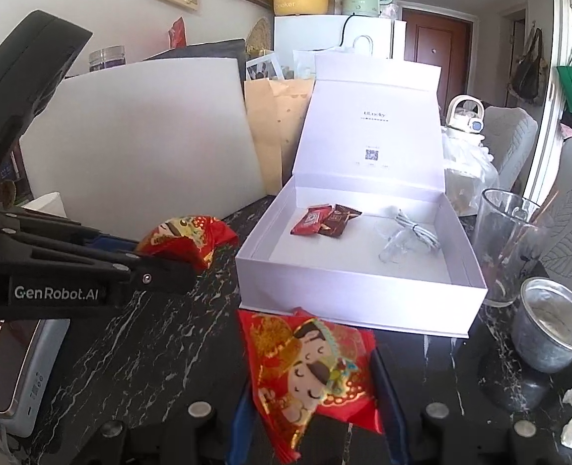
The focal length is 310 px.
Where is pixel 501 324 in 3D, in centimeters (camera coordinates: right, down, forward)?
(22.3, 9.0, 24.9)

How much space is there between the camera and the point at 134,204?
0.351 m

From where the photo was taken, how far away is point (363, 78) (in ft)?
1.644

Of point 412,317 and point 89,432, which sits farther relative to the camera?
point 412,317

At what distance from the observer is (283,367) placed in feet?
0.305

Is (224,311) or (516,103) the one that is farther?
(516,103)

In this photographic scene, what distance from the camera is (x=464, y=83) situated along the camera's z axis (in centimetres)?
318.3

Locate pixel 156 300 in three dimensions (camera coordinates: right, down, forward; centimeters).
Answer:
(-14.2, 6.9, 30.5)

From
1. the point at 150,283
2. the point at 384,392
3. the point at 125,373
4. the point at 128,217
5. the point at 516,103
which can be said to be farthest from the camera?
the point at 516,103

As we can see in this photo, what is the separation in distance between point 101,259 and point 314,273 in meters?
0.173

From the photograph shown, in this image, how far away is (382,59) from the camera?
18.17 inches

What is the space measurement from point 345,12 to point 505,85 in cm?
249.3

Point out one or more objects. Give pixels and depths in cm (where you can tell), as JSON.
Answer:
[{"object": "metal cup", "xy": [556, 332]}, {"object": "glass", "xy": [507, 245]}, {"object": "open white box", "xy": [358, 289], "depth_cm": 24.5}, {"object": "clear wrapper", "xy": [405, 237]}]

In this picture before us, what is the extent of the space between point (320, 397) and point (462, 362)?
0.203 meters

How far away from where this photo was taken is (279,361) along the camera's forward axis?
9.5 cm

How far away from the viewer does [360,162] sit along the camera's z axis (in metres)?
0.435

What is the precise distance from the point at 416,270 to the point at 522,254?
128 millimetres

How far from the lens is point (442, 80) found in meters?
3.284
